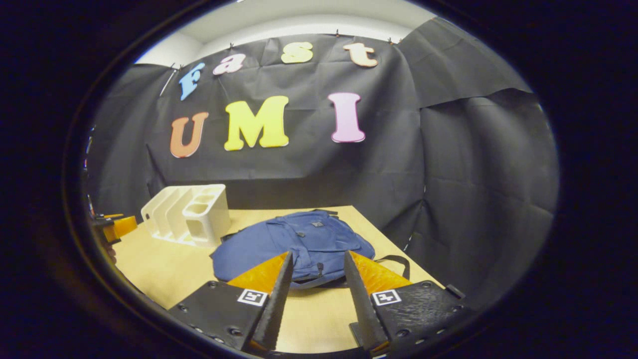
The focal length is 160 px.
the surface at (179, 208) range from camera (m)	0.462
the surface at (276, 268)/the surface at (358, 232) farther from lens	surface at (358, 232)
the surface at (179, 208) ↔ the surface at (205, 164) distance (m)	0.398
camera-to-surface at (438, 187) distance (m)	0.635
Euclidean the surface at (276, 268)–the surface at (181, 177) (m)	1.025
